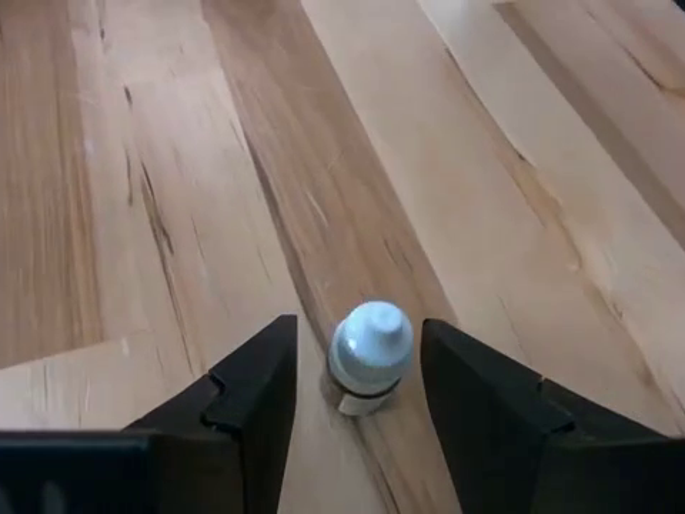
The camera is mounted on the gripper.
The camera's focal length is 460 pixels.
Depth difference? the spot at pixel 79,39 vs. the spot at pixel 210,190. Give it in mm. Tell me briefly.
Roughly 31mm farther from the camera.
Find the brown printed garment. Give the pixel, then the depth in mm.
No brown printed garment in view, so I can't say.
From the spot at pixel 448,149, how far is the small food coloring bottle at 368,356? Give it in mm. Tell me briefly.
About 107mm, straight-line.
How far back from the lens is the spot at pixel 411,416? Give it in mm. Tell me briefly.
125mm, roughly.
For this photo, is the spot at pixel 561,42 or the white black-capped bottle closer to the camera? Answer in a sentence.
No white black-capped bottle in view, so I can't say.
